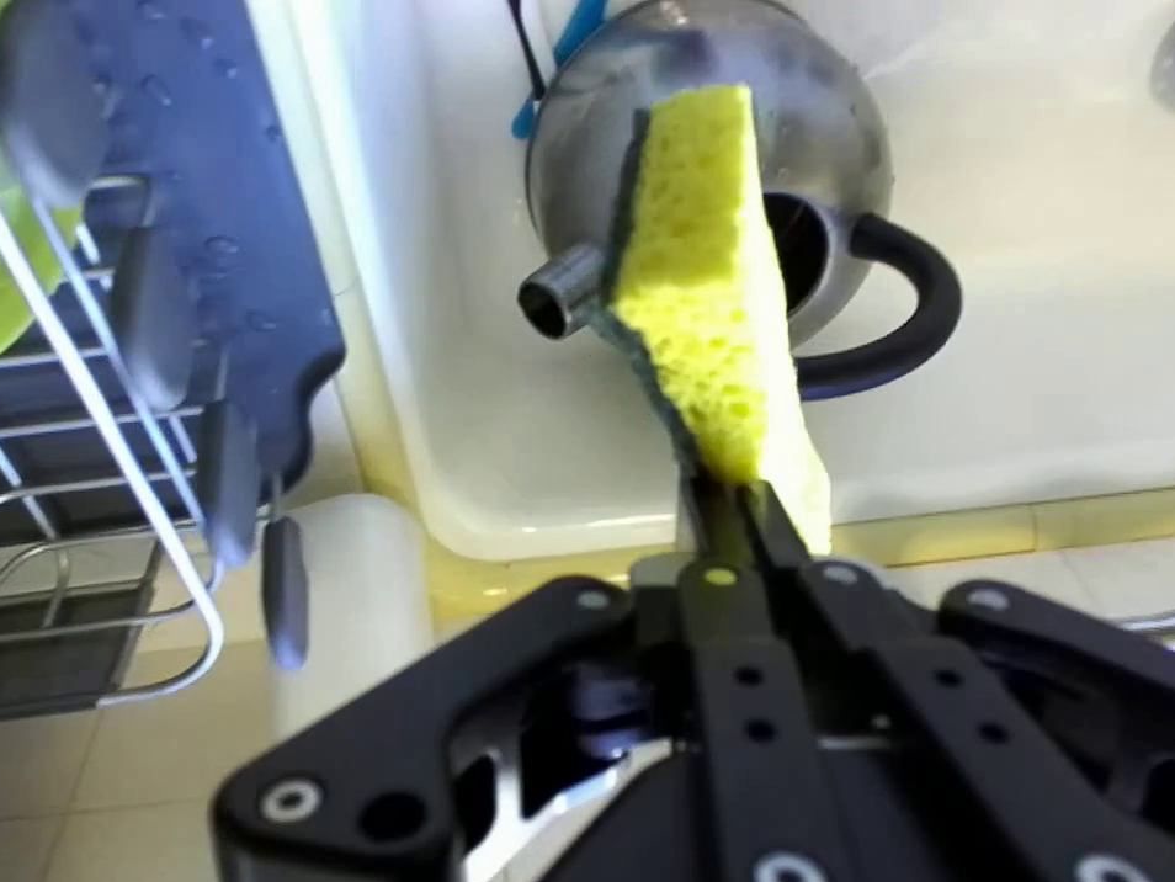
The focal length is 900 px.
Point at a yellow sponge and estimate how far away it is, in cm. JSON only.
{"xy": [698, 271], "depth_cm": 13.7}
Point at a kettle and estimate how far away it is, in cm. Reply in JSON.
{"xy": [602, 110], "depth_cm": 44.8}
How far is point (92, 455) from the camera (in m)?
0.36
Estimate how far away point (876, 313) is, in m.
0.58
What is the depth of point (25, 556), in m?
0.38
